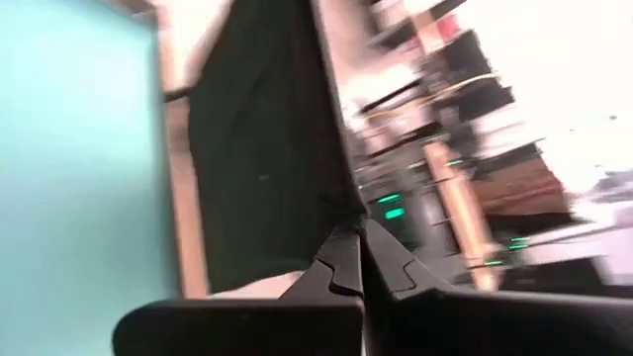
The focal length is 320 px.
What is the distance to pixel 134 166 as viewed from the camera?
0.537m

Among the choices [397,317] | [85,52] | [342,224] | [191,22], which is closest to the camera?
[397,317]

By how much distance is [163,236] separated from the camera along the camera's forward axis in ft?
1.756

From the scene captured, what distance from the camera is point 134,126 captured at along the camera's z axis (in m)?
0.566

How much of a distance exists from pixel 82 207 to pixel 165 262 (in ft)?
0.484

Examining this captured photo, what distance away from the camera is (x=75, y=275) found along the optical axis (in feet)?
1.340

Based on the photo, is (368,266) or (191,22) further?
(191,22)

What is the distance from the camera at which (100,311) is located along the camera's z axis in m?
0.416

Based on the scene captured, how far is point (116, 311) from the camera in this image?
1.419 feet

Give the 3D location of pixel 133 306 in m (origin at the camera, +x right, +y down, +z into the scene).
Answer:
(-0.268, 0.180, 0.454)

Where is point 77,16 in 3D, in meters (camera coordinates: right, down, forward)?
(-0.420, -0.283, 0.549)

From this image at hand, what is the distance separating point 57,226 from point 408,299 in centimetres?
50.4

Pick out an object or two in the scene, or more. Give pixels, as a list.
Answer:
- cloth [262,148]

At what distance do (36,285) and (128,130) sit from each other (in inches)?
10.92

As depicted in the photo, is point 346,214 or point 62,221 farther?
point 62,221

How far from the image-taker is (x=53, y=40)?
49.8 cm

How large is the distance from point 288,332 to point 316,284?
0.028 m

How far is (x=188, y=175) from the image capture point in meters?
0.631
